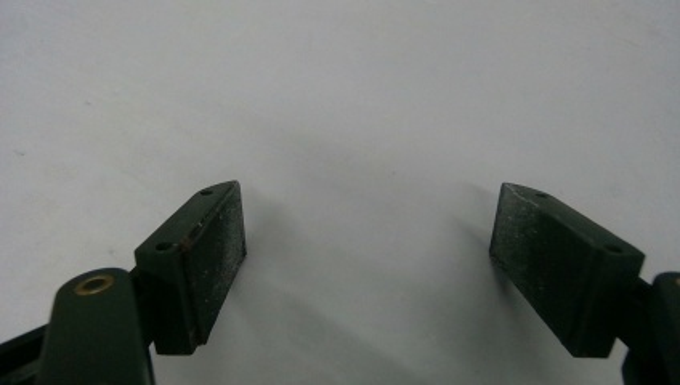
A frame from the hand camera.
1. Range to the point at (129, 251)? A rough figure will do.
Its depth is about 0.10 meters.
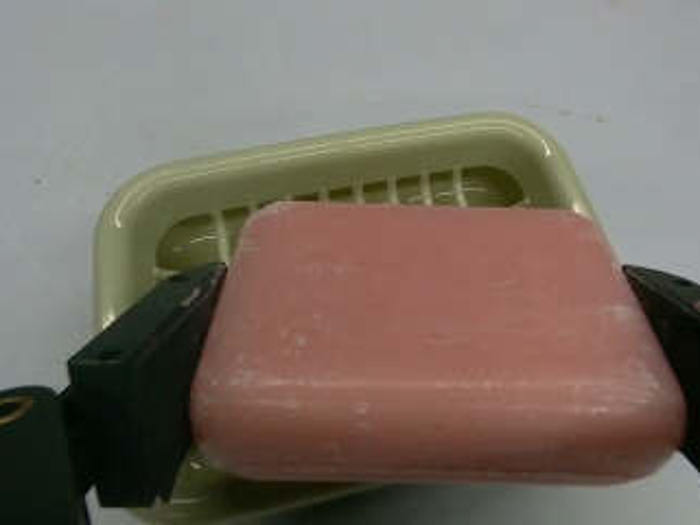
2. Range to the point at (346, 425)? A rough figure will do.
Its depth is about 0.06 meters.
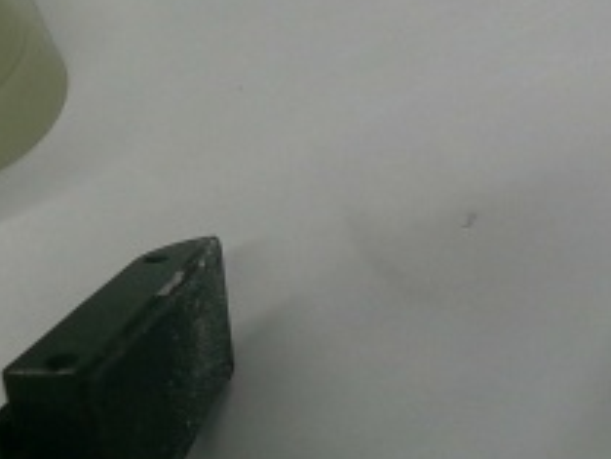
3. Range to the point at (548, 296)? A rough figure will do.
Its depth is about 0.10 meters.
